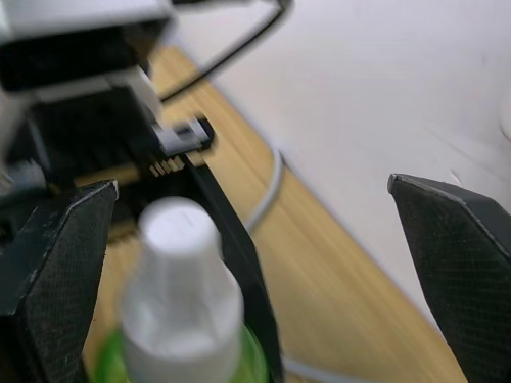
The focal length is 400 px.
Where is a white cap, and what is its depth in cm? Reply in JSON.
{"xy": [183, 302], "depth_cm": 8.2}
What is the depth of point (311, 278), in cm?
32.1
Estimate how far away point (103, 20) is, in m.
0.087
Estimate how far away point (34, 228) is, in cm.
7.3
